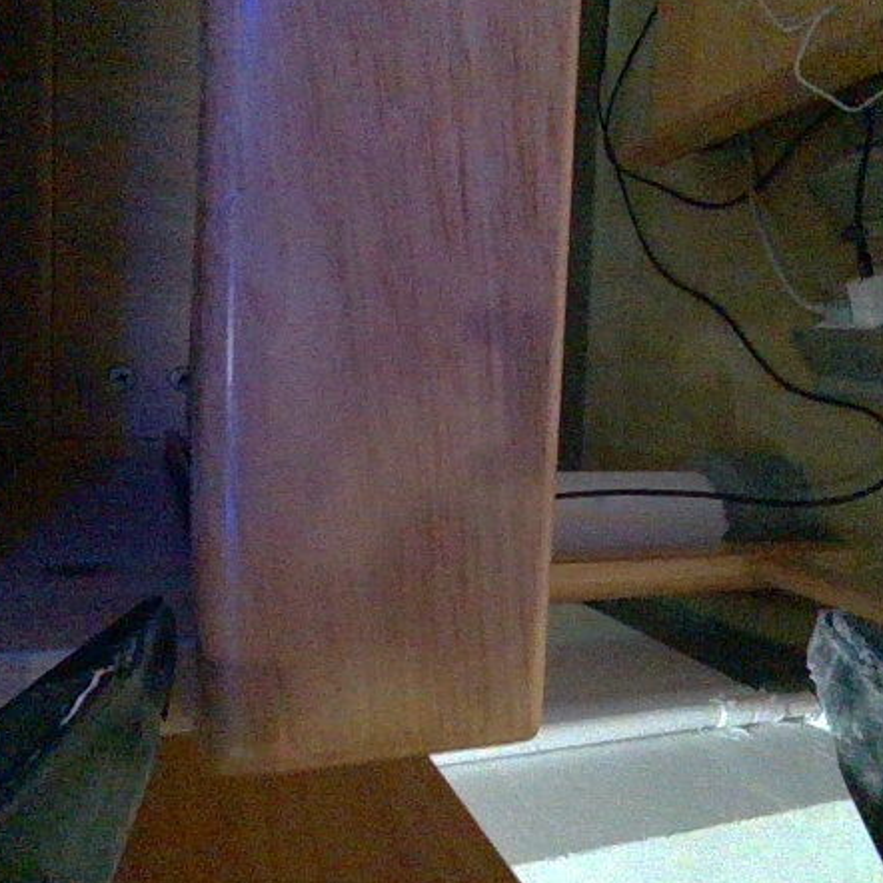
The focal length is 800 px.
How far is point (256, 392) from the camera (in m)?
0.088
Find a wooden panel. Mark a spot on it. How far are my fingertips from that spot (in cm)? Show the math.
Where the fingertips would meet: pixel (490, 632), depth ≈ 10.2 cm
Wooden panel: pixel (382, 372), depth ≈ 9.1 cm
Ahead = object depth - fingertip depth = 9.1 - 10.2 = -1.1 cm
Right of the fingertips ≈ -1.3 cm
Down from the fingertips ≈ -3.2 cm
Straight-line distance = √(ahead² + right² + down²) = √((-1.1)² + (-1.3)² + (-3.2)²) = 3.6 cm
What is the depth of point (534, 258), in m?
0.093
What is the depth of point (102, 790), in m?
0.083
